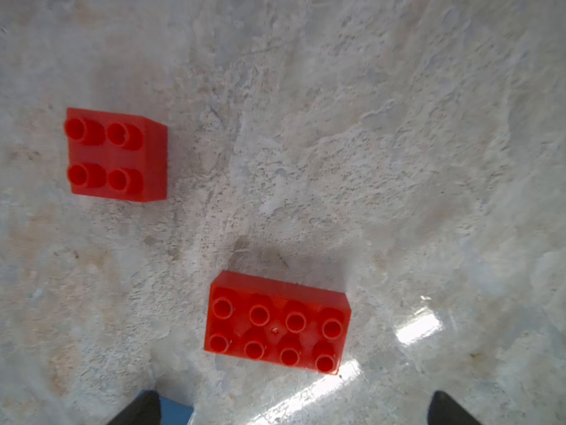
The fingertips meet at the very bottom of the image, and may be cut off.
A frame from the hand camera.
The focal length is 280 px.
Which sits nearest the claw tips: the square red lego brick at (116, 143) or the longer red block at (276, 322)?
longer red block
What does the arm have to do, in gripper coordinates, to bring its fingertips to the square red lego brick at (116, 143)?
left: 7.3 cm / up: 7.3 cm / forward: 5.2 cm
